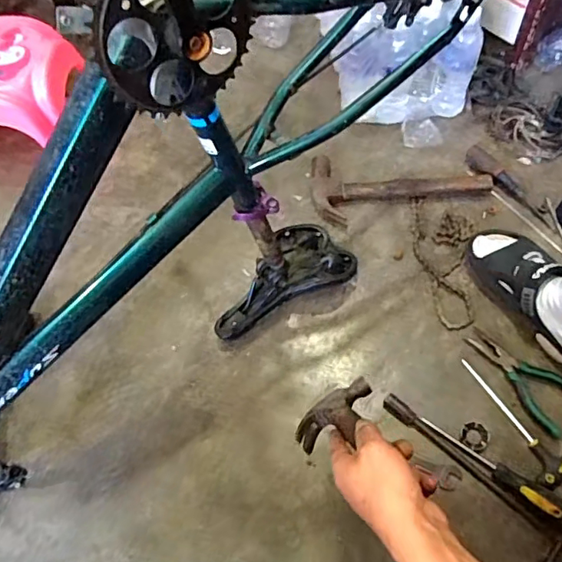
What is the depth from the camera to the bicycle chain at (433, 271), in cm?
91.1
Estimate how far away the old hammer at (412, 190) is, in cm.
97.1
